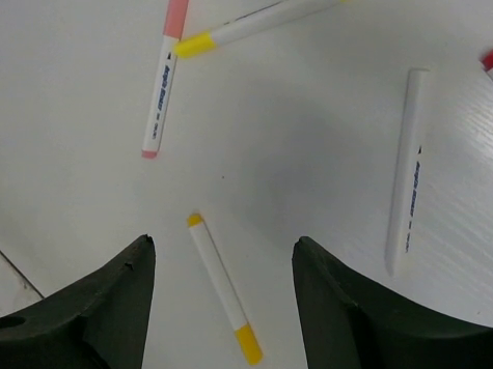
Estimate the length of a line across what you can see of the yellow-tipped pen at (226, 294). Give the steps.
Physical size ~ 12.3 cm
Edges: (192, 215), (257, 363)
Size in pixels = sqrt((257 - 192)**2 + (363 - 215)**2) = 162 px
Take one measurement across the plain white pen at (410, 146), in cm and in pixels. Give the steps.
Physical size ~ 12.5 cm
Edges: (393, 276), (421, 68)
Size in pixels = sqrt((421 - 393)**2 + (276 - 68)**2) = 210 px
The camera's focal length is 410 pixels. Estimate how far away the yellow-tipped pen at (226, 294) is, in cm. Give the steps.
Distance from the camera = focal length * physical size / size in pixels = 410 * 12.3 / 162 = 31.1 cm
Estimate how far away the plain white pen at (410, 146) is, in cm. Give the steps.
Distance from the camera = focal length * physical size / size in pixels = 410 * 12.5 / 210 = 24.4 cm
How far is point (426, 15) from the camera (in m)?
0.221
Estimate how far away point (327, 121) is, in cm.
25.6
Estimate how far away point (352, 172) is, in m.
0.255
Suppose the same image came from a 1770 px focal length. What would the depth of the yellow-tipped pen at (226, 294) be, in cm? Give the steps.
Distance from the camera = focal length * physical size / size in pixels = 1770 * 12.3 / 162 = 134.4 cm
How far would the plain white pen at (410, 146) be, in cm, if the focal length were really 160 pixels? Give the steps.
Distance from the camera = focal length * physical size / size in pixels = 160 * 12.5 / 210 = 9.5 cm
